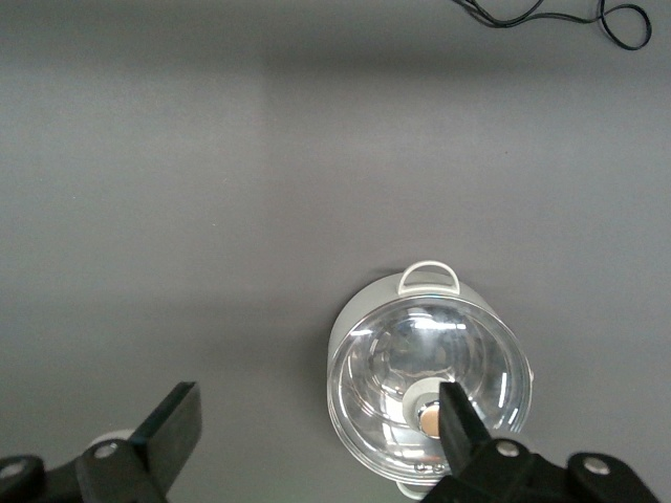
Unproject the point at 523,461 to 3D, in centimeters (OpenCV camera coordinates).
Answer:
(4.6, 5.2, 10.0)

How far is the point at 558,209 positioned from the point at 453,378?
0.932 ft

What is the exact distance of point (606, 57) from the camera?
0.541 metres

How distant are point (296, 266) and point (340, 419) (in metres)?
0.219

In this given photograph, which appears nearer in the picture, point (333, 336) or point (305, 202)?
point (333, 336)

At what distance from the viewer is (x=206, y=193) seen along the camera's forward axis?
0.578 meters

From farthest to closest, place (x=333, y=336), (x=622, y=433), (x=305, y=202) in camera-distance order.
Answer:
(x=622, y=433) → (x=305, y=202) → (x=333, y=336)

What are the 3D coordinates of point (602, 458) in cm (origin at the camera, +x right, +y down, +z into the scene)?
(6.5, 5.0, 9.8)

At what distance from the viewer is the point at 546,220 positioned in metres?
0.574

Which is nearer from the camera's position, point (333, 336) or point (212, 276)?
point (333, 336)

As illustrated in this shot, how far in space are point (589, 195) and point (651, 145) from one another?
0.105 meters

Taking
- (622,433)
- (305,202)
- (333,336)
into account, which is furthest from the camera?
(622,433)

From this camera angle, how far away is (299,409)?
62.6 cm

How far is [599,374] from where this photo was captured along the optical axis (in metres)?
0.607

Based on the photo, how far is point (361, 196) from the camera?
57.4 cm

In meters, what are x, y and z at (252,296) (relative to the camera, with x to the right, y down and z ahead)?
(-0.128, 0.063, 0.600)

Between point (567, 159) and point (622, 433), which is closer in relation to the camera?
point (567, 159)

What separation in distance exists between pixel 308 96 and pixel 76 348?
0.515 m

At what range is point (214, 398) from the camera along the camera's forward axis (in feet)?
2.055

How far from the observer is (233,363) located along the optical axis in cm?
61.7

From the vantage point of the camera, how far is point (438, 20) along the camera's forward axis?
53.8 cm

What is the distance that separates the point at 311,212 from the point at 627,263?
0.462 m

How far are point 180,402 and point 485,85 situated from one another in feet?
1.837
